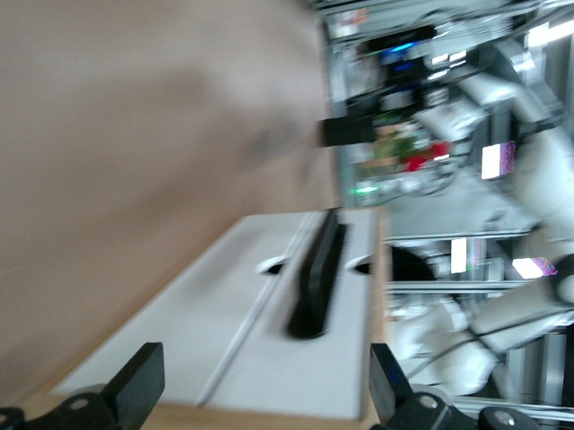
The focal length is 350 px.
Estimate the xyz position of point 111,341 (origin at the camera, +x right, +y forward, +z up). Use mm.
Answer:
(-137, 266, -95)

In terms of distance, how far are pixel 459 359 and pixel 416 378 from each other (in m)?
0.107

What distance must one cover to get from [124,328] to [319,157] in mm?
1029

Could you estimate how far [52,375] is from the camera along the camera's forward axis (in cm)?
22.6

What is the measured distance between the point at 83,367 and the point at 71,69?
0.215m

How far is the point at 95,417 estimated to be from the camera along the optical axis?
0.318 feet

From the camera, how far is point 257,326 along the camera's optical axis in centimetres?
24.6

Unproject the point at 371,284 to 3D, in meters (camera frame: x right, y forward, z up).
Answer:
(0.064, 0.270, -0.051)

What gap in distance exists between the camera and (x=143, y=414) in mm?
128

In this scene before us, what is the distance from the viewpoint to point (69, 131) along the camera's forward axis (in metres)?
0.249

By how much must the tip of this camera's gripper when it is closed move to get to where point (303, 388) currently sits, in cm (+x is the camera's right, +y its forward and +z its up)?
(1.8, 2.2, -2.9)

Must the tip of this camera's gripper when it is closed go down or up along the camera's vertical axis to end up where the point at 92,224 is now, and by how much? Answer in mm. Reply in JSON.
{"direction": "up", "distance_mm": 58}

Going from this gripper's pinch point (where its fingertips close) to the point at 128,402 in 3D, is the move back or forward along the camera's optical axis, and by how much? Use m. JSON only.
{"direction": "back", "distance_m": 0.046}

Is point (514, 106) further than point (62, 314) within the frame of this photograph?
Yes

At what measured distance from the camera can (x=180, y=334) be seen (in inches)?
10.14

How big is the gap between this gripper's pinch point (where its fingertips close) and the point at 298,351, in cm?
5.5

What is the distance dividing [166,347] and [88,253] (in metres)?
0.092

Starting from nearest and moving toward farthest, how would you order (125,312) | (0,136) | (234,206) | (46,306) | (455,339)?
(0,136), (46,306), (125,312), (234,206), (455,339)

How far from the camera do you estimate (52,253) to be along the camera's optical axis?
231 millimetres

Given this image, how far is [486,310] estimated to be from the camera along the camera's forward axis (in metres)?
0.725

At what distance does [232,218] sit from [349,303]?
292 mm

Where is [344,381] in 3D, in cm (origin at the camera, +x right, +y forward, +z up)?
(2.9, 18.5, -8.7)

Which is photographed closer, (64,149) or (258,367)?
(258,367)

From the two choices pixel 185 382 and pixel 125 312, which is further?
pixel 125 312

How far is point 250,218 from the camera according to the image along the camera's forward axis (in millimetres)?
482

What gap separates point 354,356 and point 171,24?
15.19 inches

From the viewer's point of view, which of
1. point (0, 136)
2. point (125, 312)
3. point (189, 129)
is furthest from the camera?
point (189, 129)
